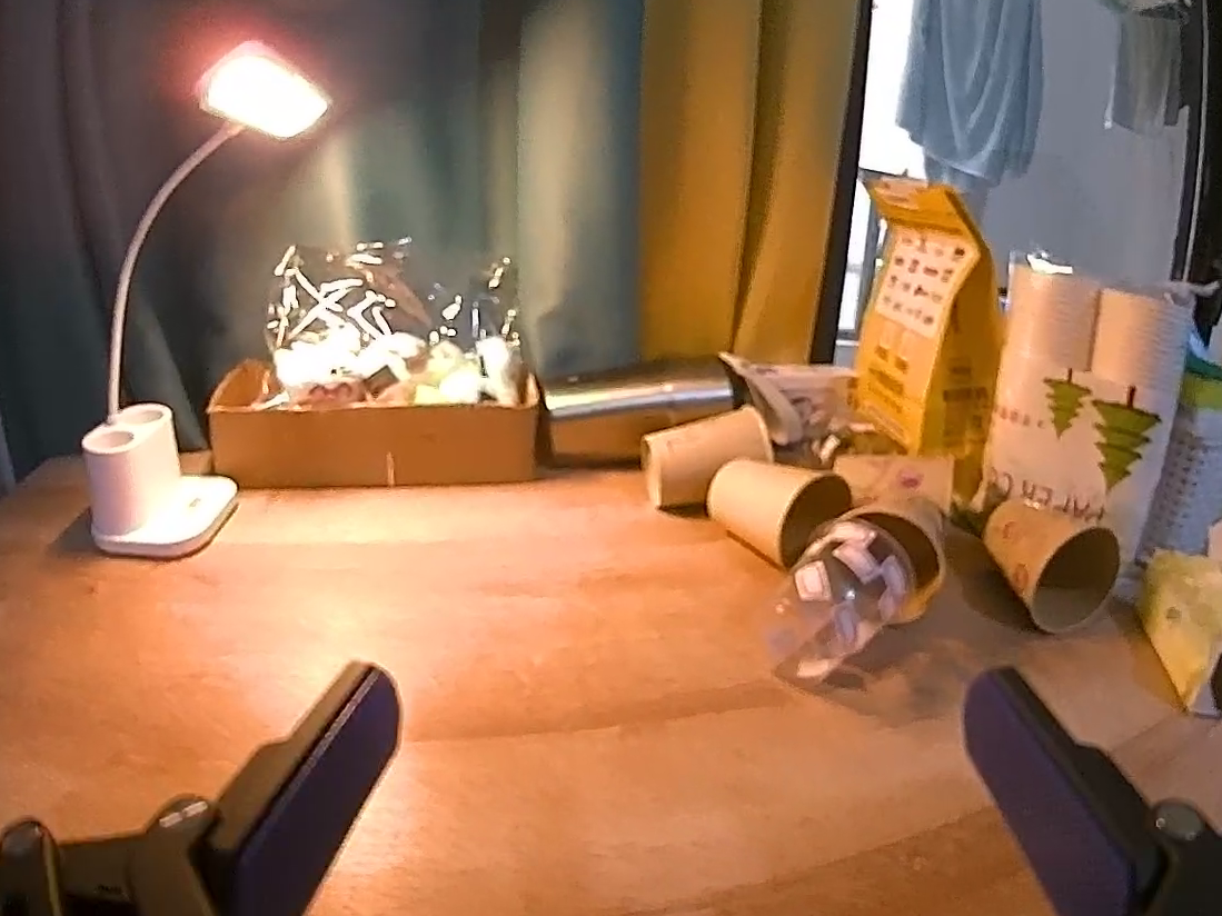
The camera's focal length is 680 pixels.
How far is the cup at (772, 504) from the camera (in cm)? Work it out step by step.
Real span ≈ 5.8 cm
Endpoints: (745, 544), (799, 467)
Apparent span = √((799 - 745)² + (544 - 467)²) = 94 px
Depth = focal length · real span / apparent span = 680 · 5.8 / 94 = 42.0 cm
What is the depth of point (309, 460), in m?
0.456
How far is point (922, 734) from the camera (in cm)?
29.7
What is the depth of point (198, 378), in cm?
47.5
